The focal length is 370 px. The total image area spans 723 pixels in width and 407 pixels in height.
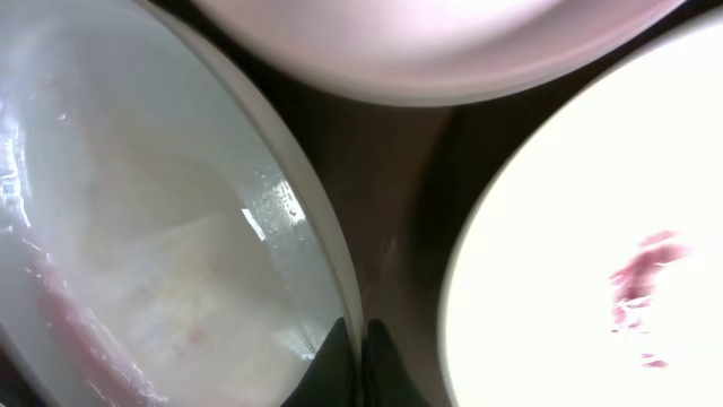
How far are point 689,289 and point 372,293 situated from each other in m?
0.111

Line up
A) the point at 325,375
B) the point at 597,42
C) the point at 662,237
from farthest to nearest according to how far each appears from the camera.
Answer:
the point at 662,237 → the point at 597,42 → the point at 325,375

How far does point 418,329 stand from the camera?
0.484 feet

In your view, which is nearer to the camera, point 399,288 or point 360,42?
point 360,42

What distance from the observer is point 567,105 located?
4.09 inches

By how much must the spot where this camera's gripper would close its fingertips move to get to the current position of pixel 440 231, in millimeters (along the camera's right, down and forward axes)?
(31, -24, 42)

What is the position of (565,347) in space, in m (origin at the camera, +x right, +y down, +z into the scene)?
(0.079, 0.055, 0.138)

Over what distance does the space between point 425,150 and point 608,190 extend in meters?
0.062

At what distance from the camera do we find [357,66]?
0.121 metres

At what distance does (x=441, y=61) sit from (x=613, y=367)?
13.0 centimetres

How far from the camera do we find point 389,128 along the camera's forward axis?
130mm

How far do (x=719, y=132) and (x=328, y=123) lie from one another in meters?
0.123

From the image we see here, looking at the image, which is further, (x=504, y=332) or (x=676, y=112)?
(x=504, y=332)

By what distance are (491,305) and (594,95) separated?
3.09 inches

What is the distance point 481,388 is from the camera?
0.144 meters

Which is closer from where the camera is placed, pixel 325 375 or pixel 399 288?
pixel 325 375

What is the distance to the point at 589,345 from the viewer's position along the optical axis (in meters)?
0.136

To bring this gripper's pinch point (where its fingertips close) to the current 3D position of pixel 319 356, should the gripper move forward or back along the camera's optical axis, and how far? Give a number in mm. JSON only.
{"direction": "back", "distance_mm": 24}

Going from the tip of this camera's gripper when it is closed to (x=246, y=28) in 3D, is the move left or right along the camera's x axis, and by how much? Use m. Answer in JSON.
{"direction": "left", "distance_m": 0.037}

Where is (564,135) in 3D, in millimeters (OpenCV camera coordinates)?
(62, -20, 109)

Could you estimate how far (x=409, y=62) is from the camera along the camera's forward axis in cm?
12.0

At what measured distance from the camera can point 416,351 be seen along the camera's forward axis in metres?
0.150

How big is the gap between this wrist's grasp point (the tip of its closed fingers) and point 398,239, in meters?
0.052

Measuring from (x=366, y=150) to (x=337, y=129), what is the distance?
0.52 inches

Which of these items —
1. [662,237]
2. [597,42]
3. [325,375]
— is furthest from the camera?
[662,237]

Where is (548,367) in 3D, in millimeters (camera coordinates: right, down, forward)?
(74, 64, 141)

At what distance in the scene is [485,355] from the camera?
0.142m
